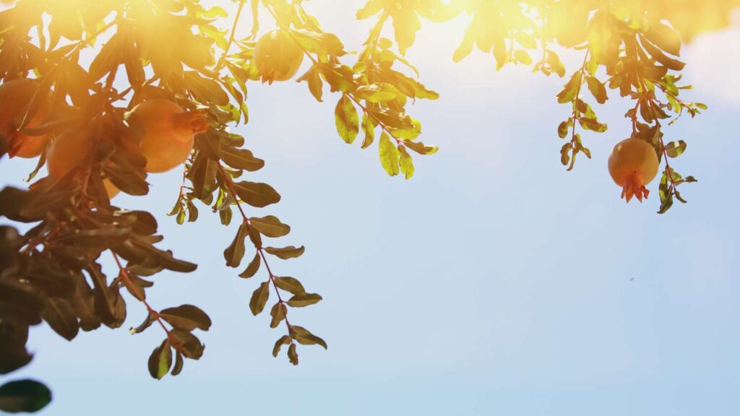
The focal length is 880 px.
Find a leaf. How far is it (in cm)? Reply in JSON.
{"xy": [186, 318], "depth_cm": 89.9}
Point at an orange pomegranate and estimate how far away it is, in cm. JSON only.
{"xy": [165, 132], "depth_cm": 86.5}
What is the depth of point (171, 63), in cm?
94.7
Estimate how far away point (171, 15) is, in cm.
94.2
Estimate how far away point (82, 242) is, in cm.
73.8
